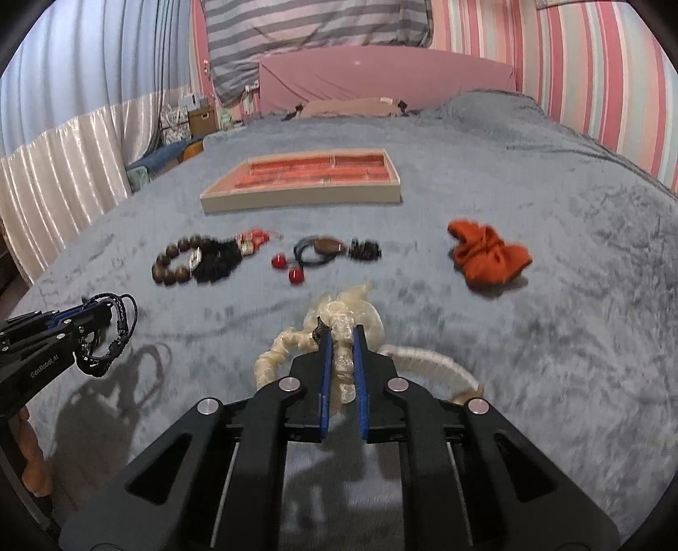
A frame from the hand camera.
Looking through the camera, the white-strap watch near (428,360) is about 17 cm away.
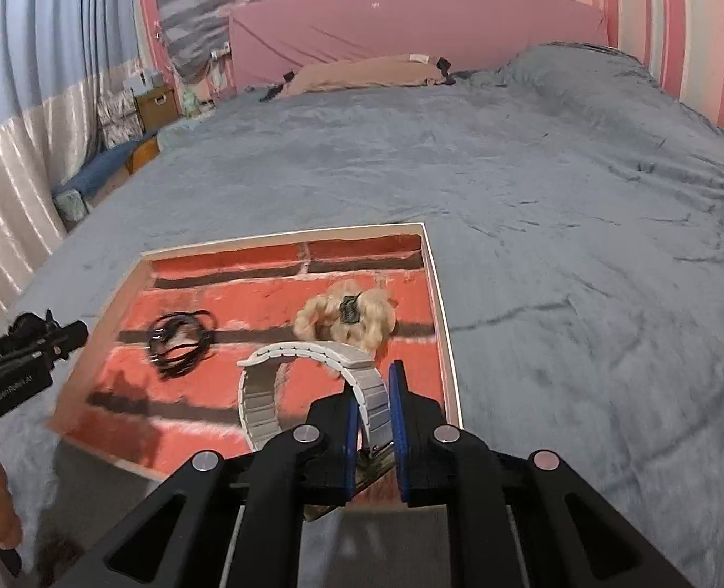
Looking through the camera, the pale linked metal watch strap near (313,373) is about 23 cm away.
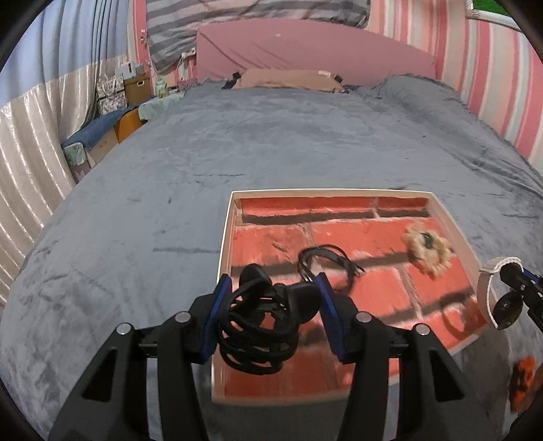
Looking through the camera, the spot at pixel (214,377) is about 12 cm away.
